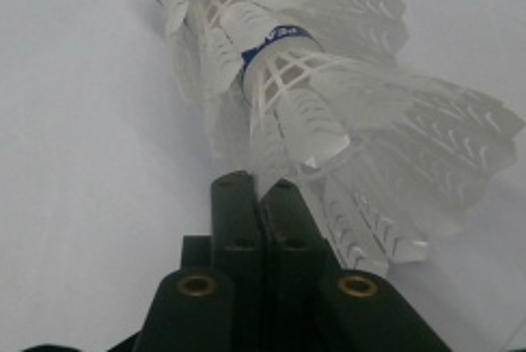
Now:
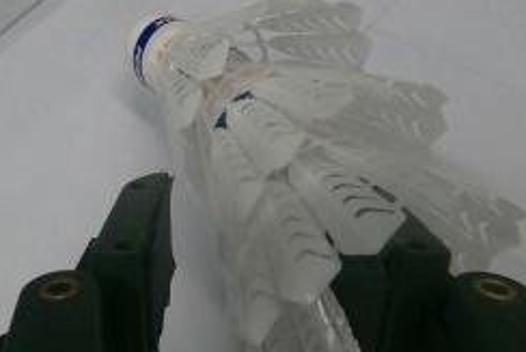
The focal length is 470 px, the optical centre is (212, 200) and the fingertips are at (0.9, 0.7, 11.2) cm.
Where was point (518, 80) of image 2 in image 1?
[491, 0]
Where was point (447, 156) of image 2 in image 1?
[410, 65]
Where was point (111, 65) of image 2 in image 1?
out of view
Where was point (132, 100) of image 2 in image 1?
[146, 11]
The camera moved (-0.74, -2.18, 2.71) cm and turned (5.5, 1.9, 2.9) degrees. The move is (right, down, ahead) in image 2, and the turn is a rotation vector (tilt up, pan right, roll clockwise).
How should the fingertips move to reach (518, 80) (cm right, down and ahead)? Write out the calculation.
In image 1: (491, 0)
Lens distortion: small
Corrected for the turn = (491, 0) rotated by (-5.5, -1.9, -2.9) degrees = (452, 42)
Disparity in x = 452 - 518 = -66 px
Pixels from centre = 452 - 212 = 240 px
Depth = (focal length * move right - pixels from centre * move ahead) / disparity = (470 * (-0.74) - 240 * 2.71) / (-66) = (-347.8 - 650.4) / (-66) = -998.2 / (-66) = 15.1 cm
Right of the camera = (x - centre x) * depth / focal length = (518 - 212) * 15.1 / 470 = 9.8 cm
Down from the camera = (y - centre y) * depth / focal length = (80 - 200) * 15.1 / 470 = -3.9 cm
From the fingertips = (right, down, depth) - fingertips = (9.8, -3.9, 15.1) - (0.9, 0.7, 11.2) = (8.9, -4.6, 3.9) cm
If I closed now, would that point be between the fingertips? no
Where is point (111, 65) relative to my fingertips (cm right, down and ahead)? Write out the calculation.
In image 1: out of view, so can't triangulate
Depth by eye ≈ 18.4 cm
Right of the camera = (x - centre x) * depth / focal length = (111 - 212) * 18.4 / 470 = -4.0 cm
Down from the camera = (y - centre y) * depth / focal length = (65 - 200) * 18.4 / 470 = -5.3 cm
From the fingertips = (right, down, depth) - fingertips = (-4.0, -5.3, 18.4) - (0.9, 0.7, 11.2) = (-4.9, -6.0, 7.2) cm
If I closed now, would that point be between the fingertips? no
